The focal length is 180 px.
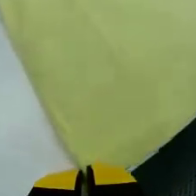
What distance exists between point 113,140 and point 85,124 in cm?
2.5

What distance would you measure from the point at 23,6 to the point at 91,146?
0.460ft

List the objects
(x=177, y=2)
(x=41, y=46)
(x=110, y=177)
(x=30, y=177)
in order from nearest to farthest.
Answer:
(x=110, y=177)
(x=30, y=177)
(x=41, y=46)
(x=177, y=2)

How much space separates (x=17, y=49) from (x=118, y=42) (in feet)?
0.285

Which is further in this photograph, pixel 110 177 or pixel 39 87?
pixel 39 87

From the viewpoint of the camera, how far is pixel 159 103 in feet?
0.486

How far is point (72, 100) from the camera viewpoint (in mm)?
137

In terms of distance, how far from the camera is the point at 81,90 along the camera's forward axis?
5.49 inches

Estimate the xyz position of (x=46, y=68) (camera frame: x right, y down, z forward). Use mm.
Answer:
(-40, -23, 139)

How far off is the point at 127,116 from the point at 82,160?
0.048 meters

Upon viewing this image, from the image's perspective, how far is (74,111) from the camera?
0.135m

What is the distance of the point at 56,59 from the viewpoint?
0.468 ft

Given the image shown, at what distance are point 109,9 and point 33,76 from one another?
0.098 meters

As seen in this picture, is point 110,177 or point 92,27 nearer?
point 110,177

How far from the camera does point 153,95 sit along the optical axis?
0.149 m

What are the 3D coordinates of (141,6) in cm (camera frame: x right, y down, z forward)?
(4.8, -9.4, 17.3)

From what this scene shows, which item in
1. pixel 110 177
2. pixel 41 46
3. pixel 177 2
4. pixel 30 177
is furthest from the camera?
pixel 177 2

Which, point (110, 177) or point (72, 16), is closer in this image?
point (110, 177)

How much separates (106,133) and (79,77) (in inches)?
1.85

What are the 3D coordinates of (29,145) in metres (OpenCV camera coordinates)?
(-0.048, 0.035, 0.124)

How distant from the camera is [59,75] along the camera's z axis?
0.458 feet

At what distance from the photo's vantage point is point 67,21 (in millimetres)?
153

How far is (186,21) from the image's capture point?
179 mm
